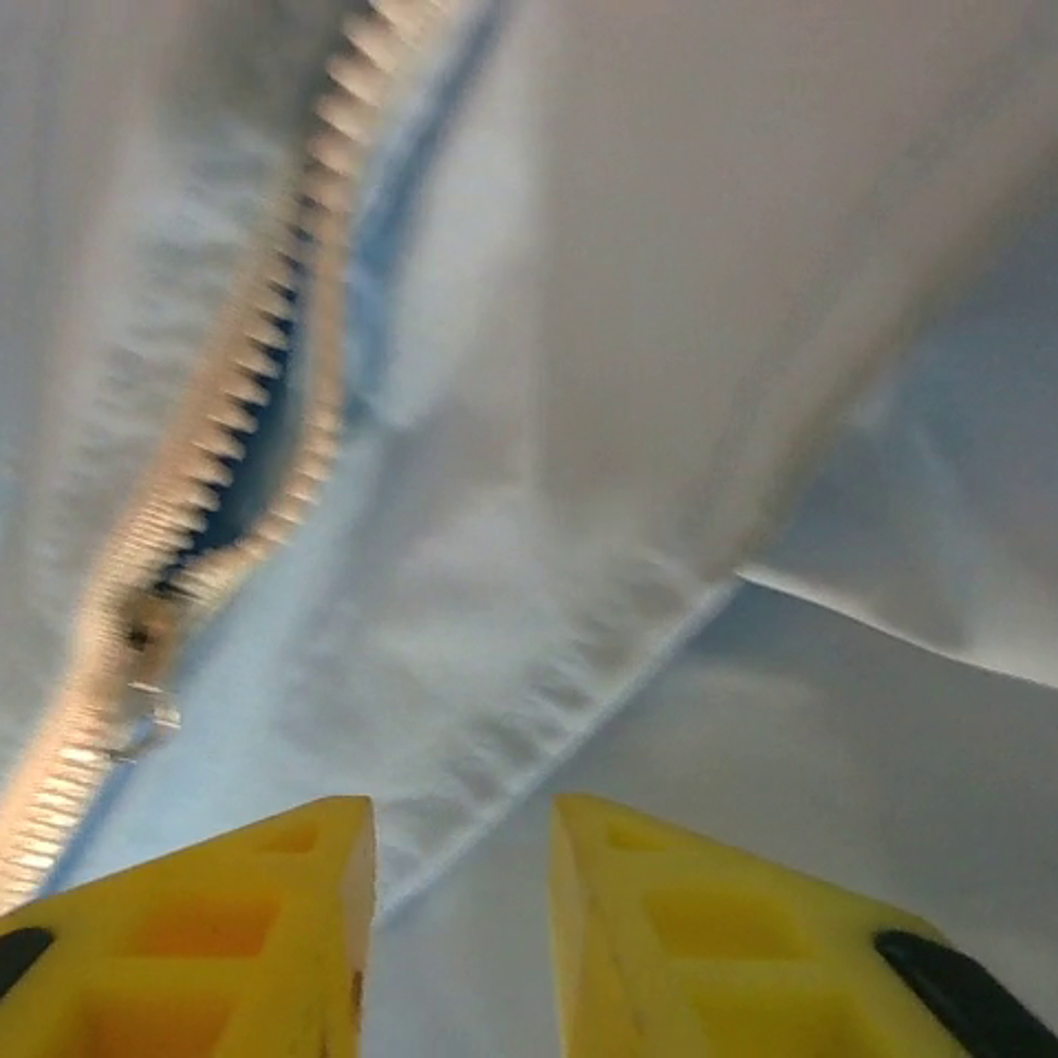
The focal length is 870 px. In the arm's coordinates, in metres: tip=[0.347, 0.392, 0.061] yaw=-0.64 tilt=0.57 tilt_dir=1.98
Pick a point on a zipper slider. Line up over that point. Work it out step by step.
Zipper slider: at (146, 640)
Spot straight below the gripper: (565, 740)
Error right in the image: about -0.058 m
Error up in the image: about 0.011 m
Image right, in the arm's axes = (cos(yaw), sin(yaw)) = (cos(-0.64), sin(-0.64)) = (0.802, -0.597)
Image up, in the arm's axes = (-sin(yaw), cos(yaw)) = (0.597, 0.802)
Move = error right * image right + error up * image up = -0.058 * (0.802, -0.597) + 0.011 * (0.597, 0.802) = (-0.040, 0.043) m
Target = tip + move = (0.347, 0.392) + (-0.040, 0.043) = (0.307, 0.435) m
Length of the move = sqrt((-0.040)^2 + 0.043^2) = 0.059 m
Lined up before the move (within 0.02 m)? 0.059 >= 0.02, so no
